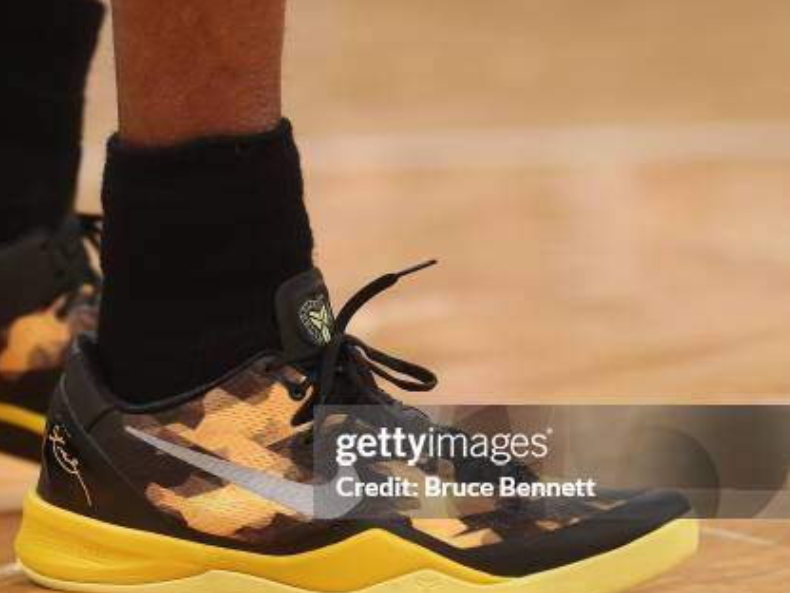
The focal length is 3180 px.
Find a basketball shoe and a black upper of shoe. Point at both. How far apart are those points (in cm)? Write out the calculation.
Basketball shoe: at (289, 502), depth ≈ 146.7 cm
Black upper of shoe: at (312, 384), depth ≈ 147.1 cm
Difference across the image ≈ 5.5 cm
Depth difference = 147.1 - 146.7 = 0.4 cm
Distance = sqrt(difference across the image^2 + depth difference^2) = sqrt(5.5^2 + 0.4^2) = 5.5 cm
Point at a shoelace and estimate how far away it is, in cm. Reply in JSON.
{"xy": [357, 360], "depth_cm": 147.9}
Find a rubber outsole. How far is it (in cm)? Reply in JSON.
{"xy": [329, 573], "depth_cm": 146.0}
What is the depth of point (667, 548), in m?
1.424
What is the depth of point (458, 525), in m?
1.445
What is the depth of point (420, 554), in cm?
144.2
